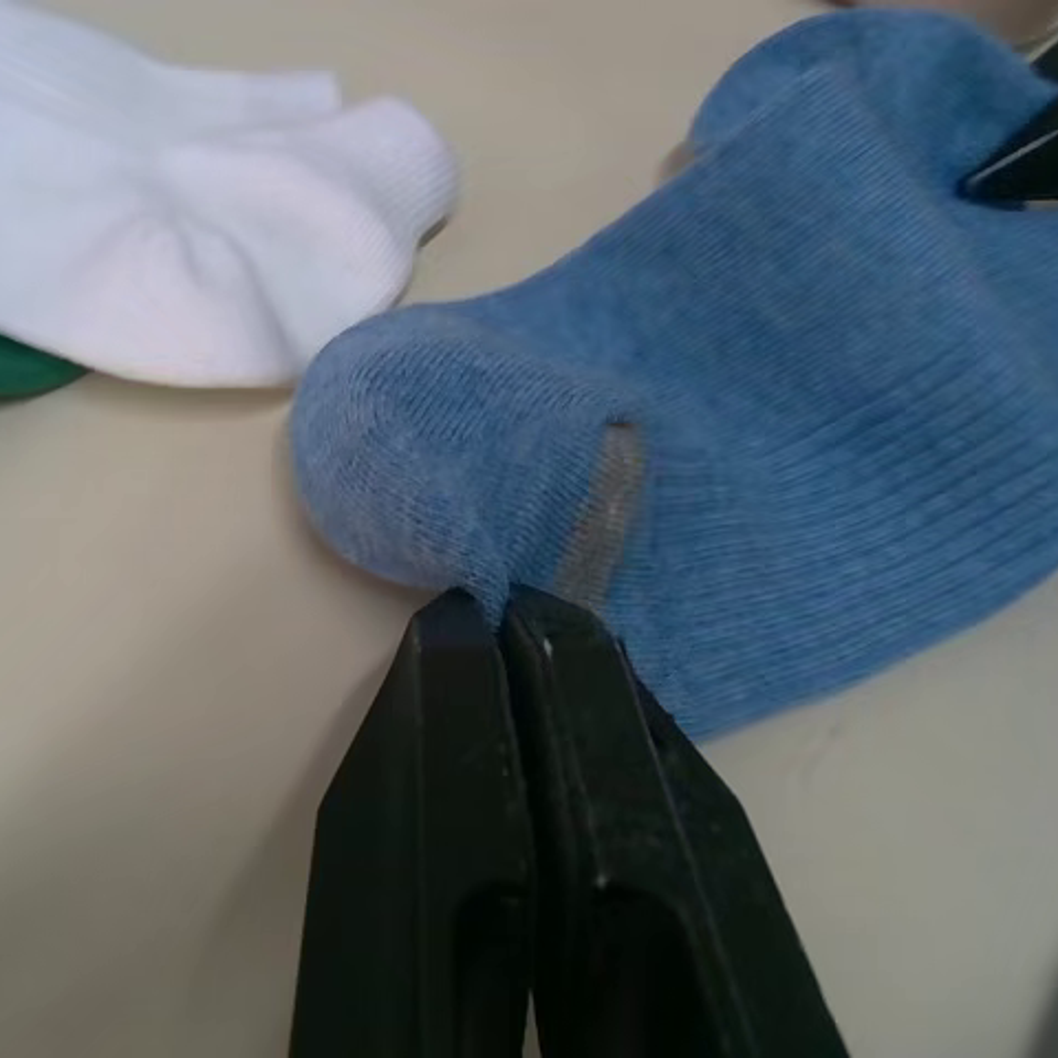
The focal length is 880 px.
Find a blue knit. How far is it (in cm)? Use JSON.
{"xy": [840, 369], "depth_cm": 12.5}
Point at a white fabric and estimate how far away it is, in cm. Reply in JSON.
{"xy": [82, 192], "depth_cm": 13.6}
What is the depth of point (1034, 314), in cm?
15.0
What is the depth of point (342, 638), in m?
0.107
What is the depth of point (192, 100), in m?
0.165
